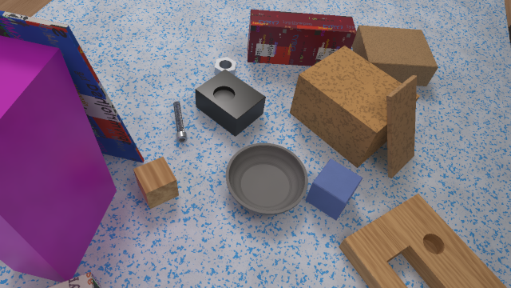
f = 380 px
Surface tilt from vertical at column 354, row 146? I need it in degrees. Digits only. 0
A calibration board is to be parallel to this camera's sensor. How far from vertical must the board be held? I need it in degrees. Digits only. 53
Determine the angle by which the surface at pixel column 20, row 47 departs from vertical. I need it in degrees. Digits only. 90
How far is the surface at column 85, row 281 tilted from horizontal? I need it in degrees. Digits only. 0
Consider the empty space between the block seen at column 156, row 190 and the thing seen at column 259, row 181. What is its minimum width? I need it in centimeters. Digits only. 4.7
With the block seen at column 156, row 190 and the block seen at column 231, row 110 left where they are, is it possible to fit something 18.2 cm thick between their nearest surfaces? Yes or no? No
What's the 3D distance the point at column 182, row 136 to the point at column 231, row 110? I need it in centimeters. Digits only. 6.0
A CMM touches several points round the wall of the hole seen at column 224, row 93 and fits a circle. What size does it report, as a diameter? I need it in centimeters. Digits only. 2.5
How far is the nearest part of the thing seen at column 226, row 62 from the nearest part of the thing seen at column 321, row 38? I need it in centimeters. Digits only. 2.2
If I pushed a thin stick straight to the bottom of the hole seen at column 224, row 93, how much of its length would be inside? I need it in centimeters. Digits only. 0.6
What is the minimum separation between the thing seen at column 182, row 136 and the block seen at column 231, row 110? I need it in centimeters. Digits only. 1.8
